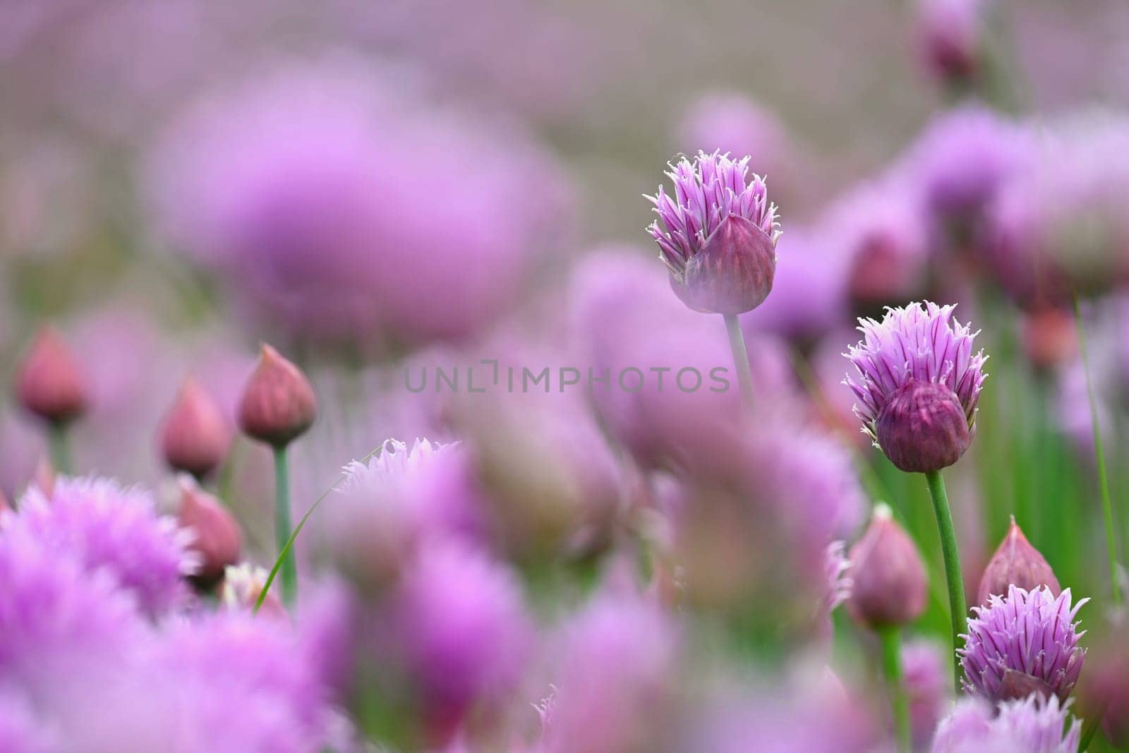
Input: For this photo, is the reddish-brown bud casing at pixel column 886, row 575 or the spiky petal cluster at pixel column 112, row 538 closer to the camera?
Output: spiky petal cluster
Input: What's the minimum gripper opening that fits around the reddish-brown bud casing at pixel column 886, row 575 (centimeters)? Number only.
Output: 1.1
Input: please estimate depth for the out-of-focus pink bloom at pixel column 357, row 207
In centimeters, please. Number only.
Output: 16.3
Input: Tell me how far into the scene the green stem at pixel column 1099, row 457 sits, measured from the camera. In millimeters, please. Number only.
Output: 266
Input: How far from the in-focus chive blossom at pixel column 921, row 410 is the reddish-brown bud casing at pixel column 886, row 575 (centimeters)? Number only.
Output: 4.3
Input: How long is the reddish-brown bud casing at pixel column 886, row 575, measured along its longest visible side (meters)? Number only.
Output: 0.018
